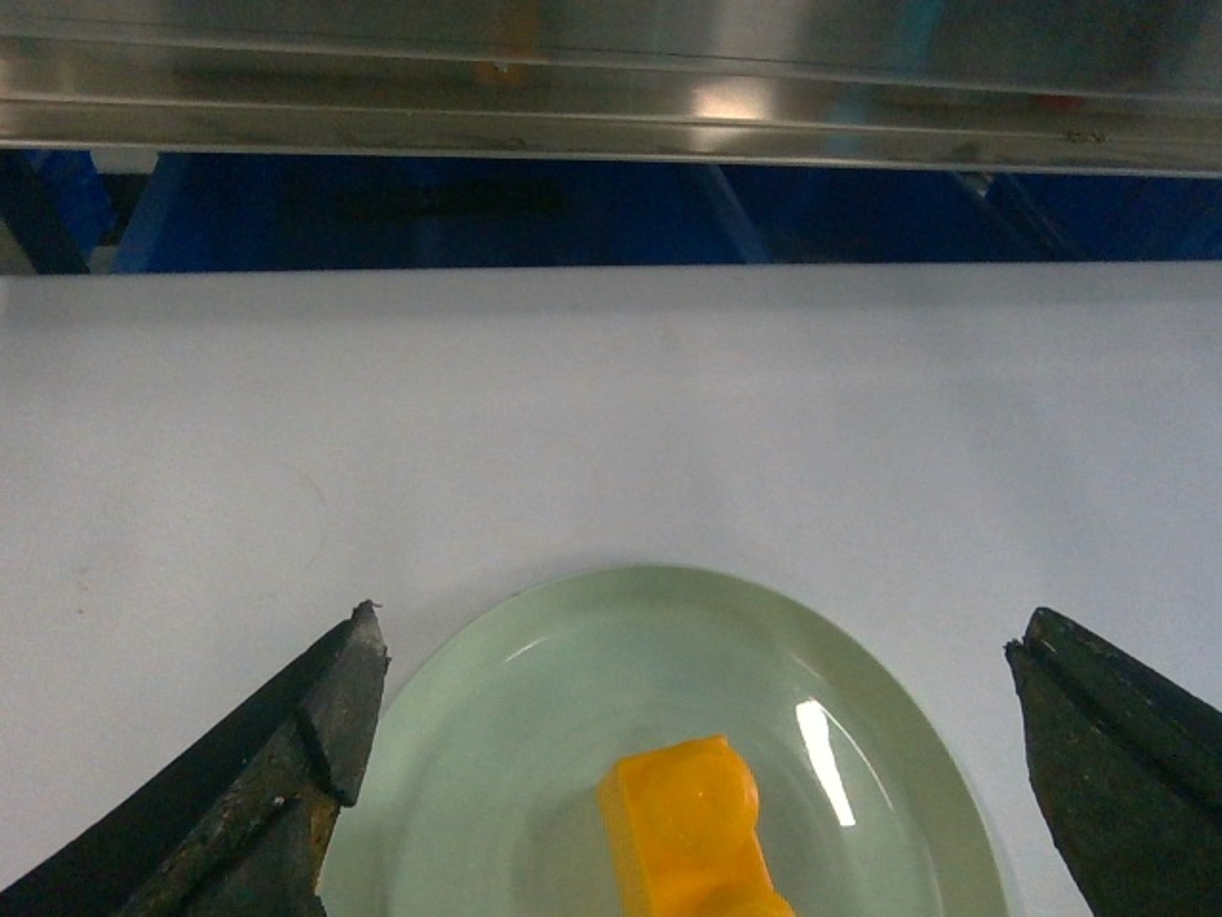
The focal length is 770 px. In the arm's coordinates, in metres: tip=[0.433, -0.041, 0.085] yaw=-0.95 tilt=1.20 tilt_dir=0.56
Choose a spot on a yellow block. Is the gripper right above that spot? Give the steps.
Yellow block: at (697, 831)
Going straight down, the gripper lands at: (592, 867)
Offset right in the image ≈ 0.020 m
Offset up in the image ≈ -0.002 m
Image right, in the arm's axes = (cos(yaw), sin(yaw)) = (cos(-0.95), sin(-0.95)) = (0.582, -0.813)
Image up, in the arm's axes = (-sin(yaw), cos(yaw)) = (0.813, 0.582)
Move = offset right × image right + offset up × image up = 0.020 × (0.582, -0.813) + (-0.002) × (0.813, 0.582) = (0.010, -0.017) m
New position = tip + move = (0.433, -0.041) + (0.010, -0.017) = (0.443, -0.058) m
Length of the move = √(0.010² + (-0.017)²) = 0.01972 m
Lined up (within 0.02 m)? 0.01972 < 0.02, so yes
